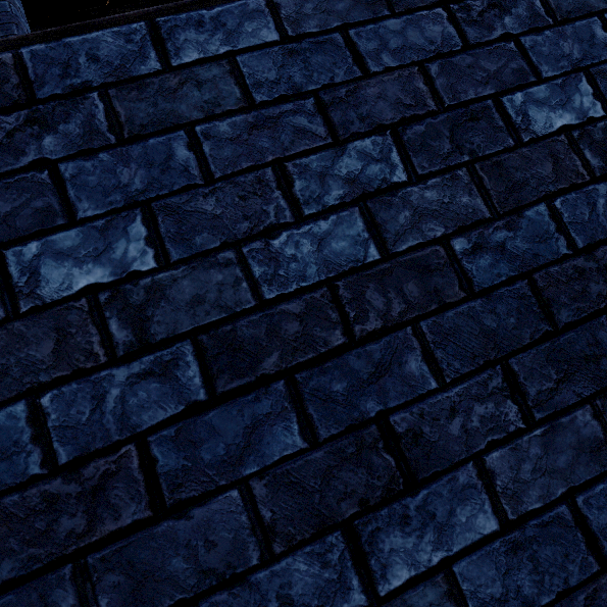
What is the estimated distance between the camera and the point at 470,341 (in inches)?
35.1

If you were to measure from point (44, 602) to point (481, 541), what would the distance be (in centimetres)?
99

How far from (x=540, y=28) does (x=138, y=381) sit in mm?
1698

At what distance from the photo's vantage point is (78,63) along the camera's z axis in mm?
929

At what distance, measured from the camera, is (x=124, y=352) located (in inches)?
31.7

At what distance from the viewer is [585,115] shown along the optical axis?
42.0 inches

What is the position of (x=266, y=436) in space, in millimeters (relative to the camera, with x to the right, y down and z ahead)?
(-90, 324, 801)

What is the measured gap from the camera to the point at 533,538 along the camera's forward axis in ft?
2.68

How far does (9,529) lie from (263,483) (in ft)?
1.81

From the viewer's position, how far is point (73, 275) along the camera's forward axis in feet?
2.71

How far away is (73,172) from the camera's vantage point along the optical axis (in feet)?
2.86

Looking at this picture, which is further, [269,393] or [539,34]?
[539,34]

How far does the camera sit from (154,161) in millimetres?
899

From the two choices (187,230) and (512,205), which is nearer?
(187,230)

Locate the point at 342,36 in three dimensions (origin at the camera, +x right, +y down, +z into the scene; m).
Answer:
(0.12, -0.85, 1.03)

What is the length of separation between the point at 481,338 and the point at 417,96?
77 centimetres

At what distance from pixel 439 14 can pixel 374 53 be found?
0.29 metres

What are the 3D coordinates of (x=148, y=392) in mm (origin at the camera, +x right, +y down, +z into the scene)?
(-375, 214, 794)

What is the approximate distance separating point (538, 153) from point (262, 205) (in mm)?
886

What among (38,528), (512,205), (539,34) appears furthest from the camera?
(539,34)

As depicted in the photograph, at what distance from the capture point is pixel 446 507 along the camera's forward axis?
81 centimetres

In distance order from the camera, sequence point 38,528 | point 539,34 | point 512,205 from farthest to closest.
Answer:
point 539,34 > point 512,205 > point 38,528

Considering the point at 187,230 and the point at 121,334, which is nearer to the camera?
the point at 121,334
